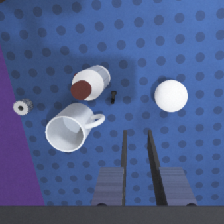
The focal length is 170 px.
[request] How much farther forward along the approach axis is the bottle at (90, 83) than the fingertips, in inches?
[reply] 5.4 inches ahead.
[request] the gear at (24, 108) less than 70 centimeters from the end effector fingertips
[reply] Yes
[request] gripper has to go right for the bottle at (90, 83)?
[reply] No
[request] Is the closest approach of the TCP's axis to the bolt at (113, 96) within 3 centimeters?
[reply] No
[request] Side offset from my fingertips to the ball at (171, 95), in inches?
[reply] Maybe 2.8 inches right.
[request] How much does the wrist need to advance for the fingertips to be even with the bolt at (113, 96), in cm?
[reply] 23.2 centimeters along the approach axis.
